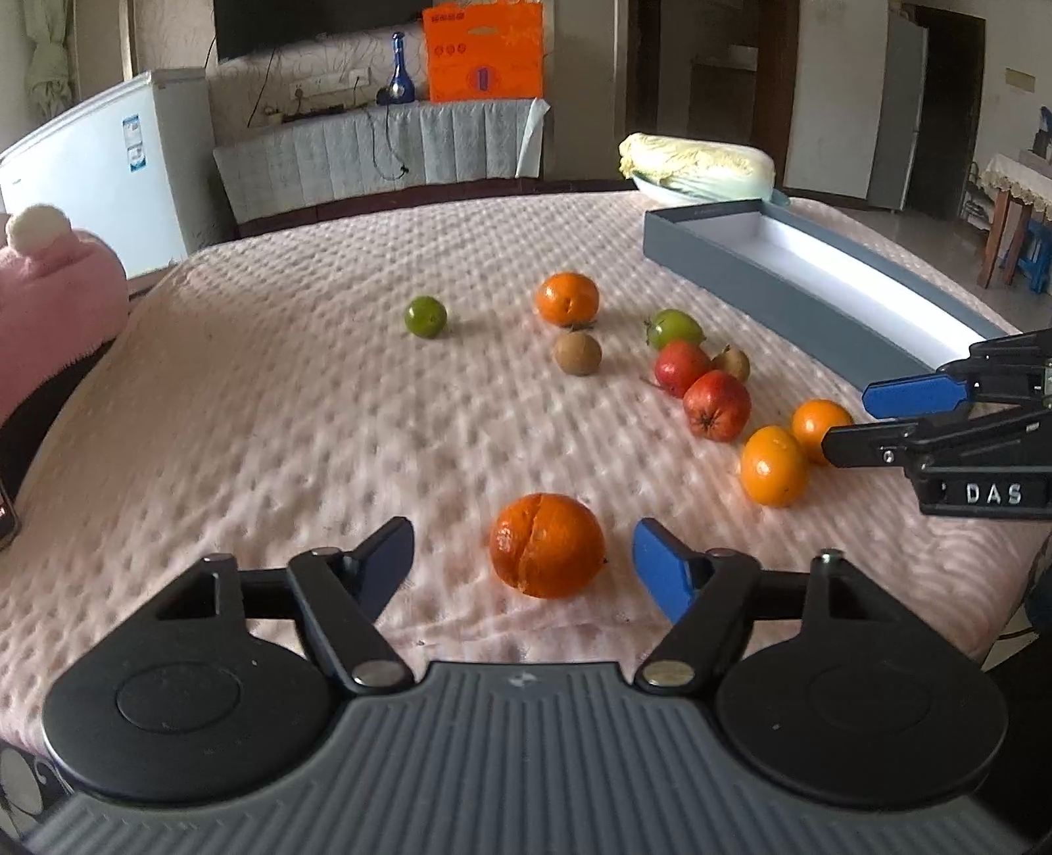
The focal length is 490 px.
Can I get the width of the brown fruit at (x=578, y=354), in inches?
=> 1.1 inches
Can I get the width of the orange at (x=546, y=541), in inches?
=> 1.6 inches
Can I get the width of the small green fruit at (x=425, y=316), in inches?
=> 1.0 inches
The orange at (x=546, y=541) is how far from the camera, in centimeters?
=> 15.9 centimeters
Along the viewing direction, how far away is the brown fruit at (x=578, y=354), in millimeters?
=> 270 millimeters
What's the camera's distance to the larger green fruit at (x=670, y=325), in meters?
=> 0.284 meters
